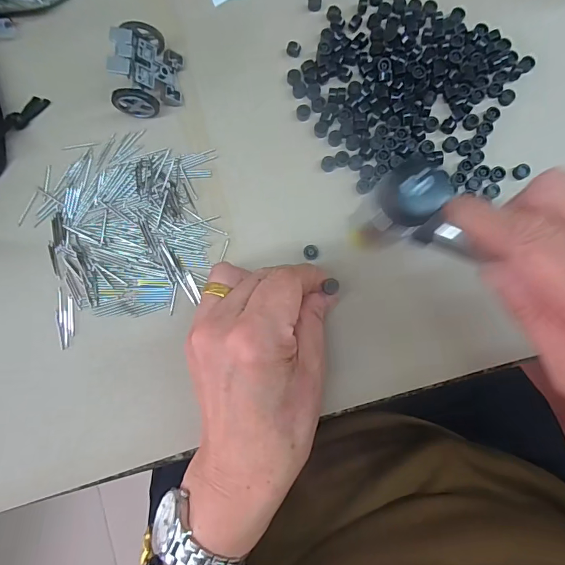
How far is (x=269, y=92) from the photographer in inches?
10.73

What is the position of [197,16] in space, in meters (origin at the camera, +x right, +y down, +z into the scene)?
(-0.057, -0.178, 0.281)

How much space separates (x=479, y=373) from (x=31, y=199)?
0.972 feet

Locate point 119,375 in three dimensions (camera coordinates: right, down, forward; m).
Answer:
(-0.099, 0.056, 0.253)

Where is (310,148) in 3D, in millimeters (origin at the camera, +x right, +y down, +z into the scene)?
(18, -85, 267)

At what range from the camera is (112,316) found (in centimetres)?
25.7

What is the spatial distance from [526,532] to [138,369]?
235mm

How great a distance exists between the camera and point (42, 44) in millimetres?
278

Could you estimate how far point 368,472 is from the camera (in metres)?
0.275

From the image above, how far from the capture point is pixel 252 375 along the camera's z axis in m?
0.187

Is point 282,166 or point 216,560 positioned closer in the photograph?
point 216,560

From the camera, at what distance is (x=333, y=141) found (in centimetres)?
26.7

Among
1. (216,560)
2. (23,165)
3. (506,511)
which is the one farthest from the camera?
(23,165)

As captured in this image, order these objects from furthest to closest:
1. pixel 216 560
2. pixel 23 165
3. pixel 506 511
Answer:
pixel 23 165 > pixel 506 511 > pixel 216 560

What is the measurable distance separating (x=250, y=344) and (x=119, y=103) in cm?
17.9

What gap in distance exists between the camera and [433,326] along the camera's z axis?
26.1 centimetres

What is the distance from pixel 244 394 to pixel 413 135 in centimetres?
19.0

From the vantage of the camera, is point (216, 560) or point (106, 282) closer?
point (216, 560)

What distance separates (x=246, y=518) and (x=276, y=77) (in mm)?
257

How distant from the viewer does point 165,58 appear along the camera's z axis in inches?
10.42

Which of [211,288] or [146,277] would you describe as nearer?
[211,288]

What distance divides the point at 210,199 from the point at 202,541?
0.189 meters

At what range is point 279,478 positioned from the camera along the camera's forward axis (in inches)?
7.89
